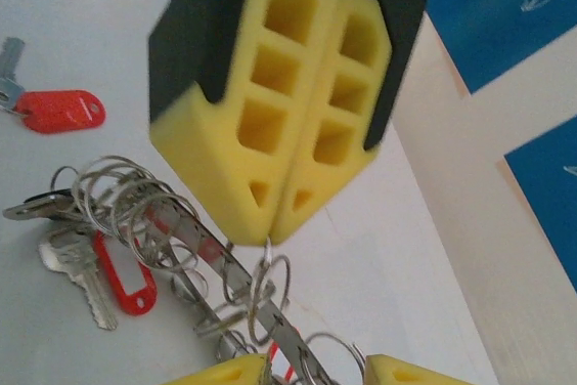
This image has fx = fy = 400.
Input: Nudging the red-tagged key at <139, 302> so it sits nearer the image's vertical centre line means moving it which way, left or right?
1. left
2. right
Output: 2. right
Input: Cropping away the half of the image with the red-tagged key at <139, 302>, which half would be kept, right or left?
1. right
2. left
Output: 1. right
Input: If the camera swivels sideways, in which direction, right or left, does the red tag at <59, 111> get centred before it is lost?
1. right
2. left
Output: 2. left
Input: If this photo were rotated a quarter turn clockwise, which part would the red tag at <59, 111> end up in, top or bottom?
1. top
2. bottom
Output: 1. top
